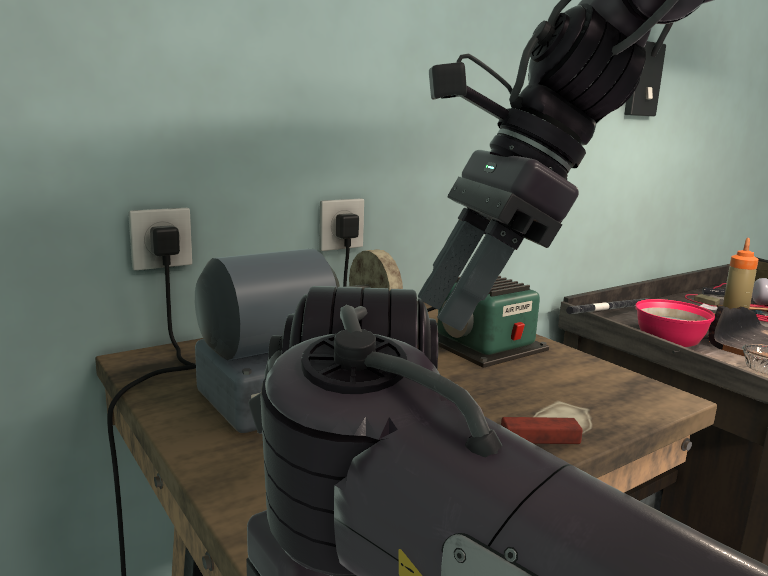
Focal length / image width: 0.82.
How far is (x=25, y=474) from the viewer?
0.874 m

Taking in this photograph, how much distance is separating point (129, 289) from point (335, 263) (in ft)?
1.113

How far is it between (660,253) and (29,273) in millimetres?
1464

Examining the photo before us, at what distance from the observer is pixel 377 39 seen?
1028 mm

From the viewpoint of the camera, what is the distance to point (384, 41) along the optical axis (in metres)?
1.036

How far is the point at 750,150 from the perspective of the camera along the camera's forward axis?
1.809 m

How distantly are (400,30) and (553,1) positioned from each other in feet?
1.238

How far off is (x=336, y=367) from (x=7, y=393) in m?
0.782

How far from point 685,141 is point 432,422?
5.385 ft

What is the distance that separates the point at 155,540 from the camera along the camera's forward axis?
3.325ft

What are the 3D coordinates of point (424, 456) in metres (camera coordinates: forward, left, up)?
(0.199, -0.013, -0.053)

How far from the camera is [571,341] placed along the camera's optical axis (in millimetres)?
1427

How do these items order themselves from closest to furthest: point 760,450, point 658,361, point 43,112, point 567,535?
point 567,535 < point 43,112 < point 658,361 < point 760,450

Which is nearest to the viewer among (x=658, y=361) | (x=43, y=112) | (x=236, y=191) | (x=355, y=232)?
(x=43, y=112)

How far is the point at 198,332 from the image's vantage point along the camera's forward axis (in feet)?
3.184

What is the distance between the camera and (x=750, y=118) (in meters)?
1.766

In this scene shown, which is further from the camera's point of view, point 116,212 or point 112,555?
point 112,555

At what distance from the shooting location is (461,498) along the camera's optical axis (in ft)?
0.609

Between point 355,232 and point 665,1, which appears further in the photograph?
point 355,232

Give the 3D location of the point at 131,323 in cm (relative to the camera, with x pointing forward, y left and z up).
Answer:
(90.8, 36.3, -5.1)

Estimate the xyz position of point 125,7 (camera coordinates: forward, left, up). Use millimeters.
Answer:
(807, 331, 359)

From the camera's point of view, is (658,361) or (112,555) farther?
(658,361)

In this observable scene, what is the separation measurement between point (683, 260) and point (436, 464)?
1.751 meters
